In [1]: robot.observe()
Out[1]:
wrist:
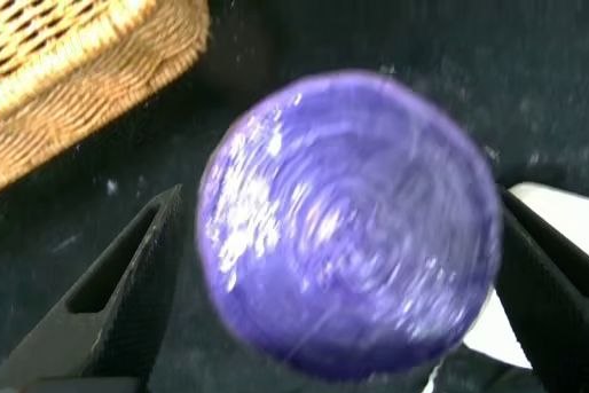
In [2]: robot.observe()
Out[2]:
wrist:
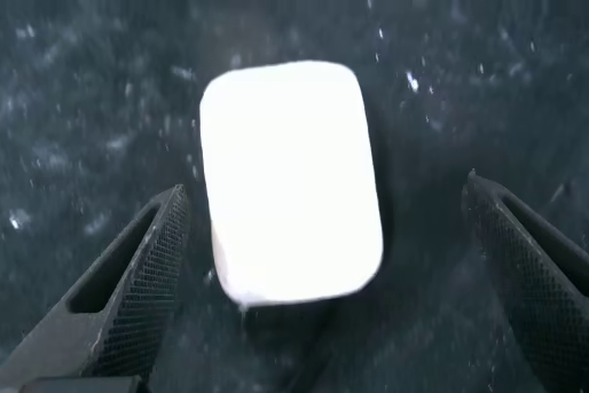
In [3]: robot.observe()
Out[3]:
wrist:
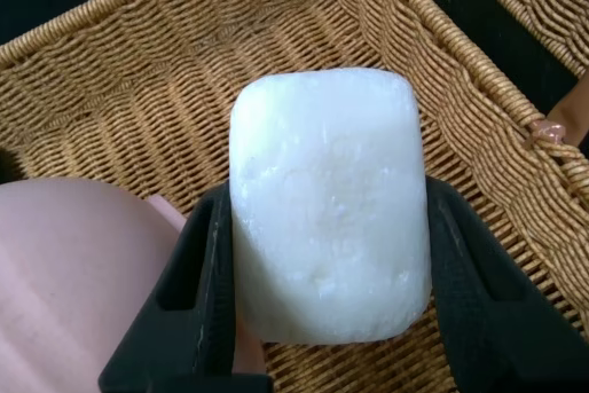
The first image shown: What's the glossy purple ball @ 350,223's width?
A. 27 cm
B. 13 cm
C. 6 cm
C.

